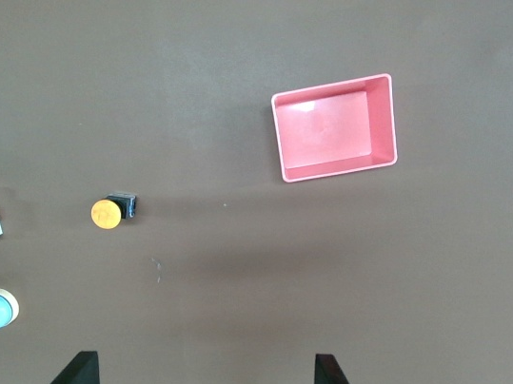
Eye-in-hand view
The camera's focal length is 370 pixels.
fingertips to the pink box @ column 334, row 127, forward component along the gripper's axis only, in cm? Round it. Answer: 37
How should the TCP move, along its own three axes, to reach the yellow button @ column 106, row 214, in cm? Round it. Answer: 15 to the left, 4 up, 32 forward
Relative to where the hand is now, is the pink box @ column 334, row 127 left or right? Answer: right
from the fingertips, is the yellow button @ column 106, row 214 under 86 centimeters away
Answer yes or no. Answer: yes
